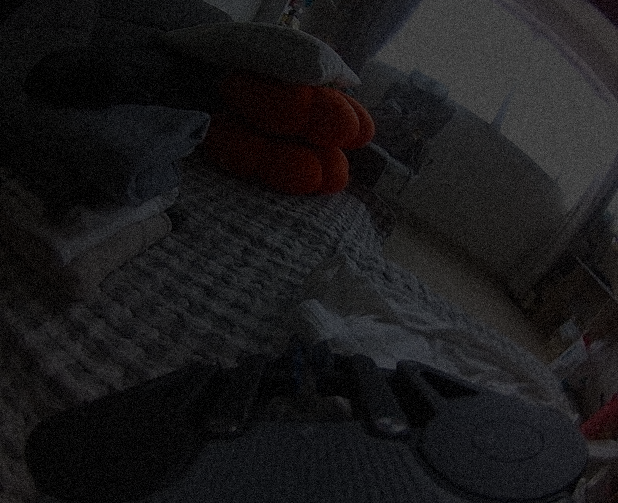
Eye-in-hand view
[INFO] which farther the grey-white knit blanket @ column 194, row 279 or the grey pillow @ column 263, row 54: the grey pillow
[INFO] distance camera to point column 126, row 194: 17.3 centimetres
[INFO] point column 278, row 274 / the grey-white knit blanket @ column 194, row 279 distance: 10.4 centimetres
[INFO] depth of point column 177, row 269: 28.6 centimetres
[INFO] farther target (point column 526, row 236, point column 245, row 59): point column 526, row 236
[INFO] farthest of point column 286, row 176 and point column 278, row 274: point column 286, row 176
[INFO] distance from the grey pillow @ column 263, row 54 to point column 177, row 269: 40.4 centimetres
